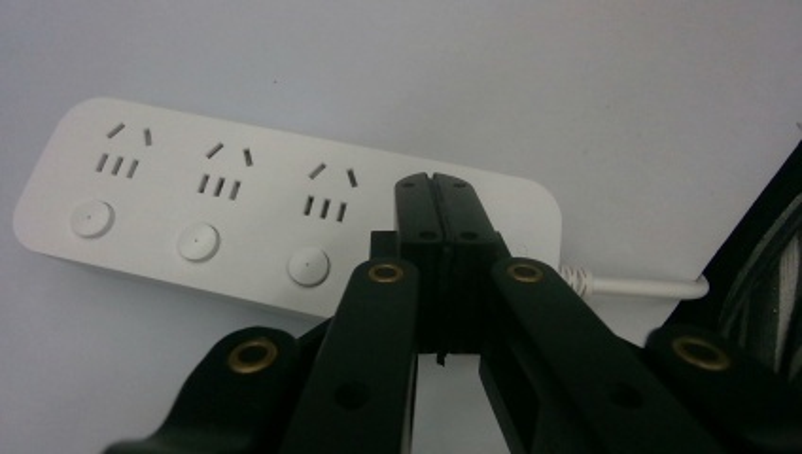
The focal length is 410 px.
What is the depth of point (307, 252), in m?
0.151
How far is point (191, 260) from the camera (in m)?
0.150
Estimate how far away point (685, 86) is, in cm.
20.9
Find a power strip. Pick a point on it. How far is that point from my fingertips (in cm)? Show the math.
Where the fingertips would meet: pixel (437, 234), depth ≈ 11.2 cm
Power strip: pixel (222, 207), depth ≈ 15.8 cm
Forward = object depth - fingertip depth = 15.8 - 11.2 = 4.6 cm
Right of the fingertips ≈ -7.9 cm
Down from the fingertips ≈ -1.0 cm
Distance = √(forward² + right² + down²) = √(4.6² + (-7.9)² + (-1.0)²) = 9.2 cm
